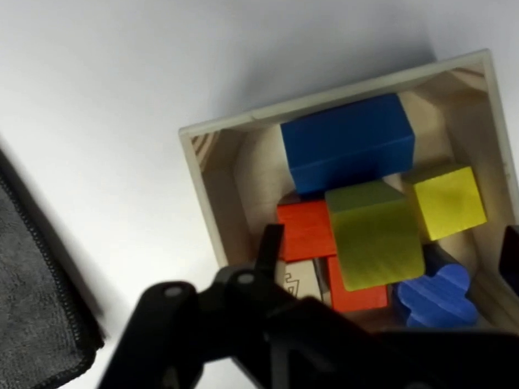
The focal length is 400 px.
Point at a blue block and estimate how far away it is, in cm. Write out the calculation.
Pixel: (348, 143)
Edges: (288, 161), (411, 128)
Size in the image = √((411 - 288)² + (161 - 128)²) = 127 px
Physical size ≈ 5.9 cm
Depth = focal length · physical size / size in the image = 400 · 5.9 / 127 = 18.6 cm
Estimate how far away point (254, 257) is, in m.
0.228
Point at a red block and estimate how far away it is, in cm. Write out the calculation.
Pixel: (309, 239)
Edges: (301, 202), (309, 258)
Size in the image = √((309 - 301)² + (258 - 202)²) = 57 px
Physical size ≈ 2.9 cm
Depth = focal length · physical size / size in the image = 400 · 2.9 / 57 = 20.4 cm
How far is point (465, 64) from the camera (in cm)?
16.5
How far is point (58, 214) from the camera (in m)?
0.234
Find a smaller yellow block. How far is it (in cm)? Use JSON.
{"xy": [443, 195], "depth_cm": 20.1}
